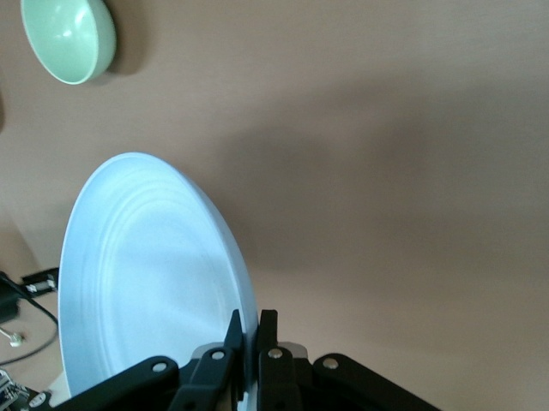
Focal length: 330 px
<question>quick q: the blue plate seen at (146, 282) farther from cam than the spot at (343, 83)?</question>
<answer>no</answer>
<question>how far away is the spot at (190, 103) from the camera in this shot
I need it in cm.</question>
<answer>44.9</answer>
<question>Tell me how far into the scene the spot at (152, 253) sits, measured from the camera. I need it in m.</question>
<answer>0.216</answer>
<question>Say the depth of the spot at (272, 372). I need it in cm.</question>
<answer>10.5</answer>
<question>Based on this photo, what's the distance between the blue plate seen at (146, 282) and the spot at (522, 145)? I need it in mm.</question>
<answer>345</answer>
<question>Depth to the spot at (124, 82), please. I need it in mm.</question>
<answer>484</answer>
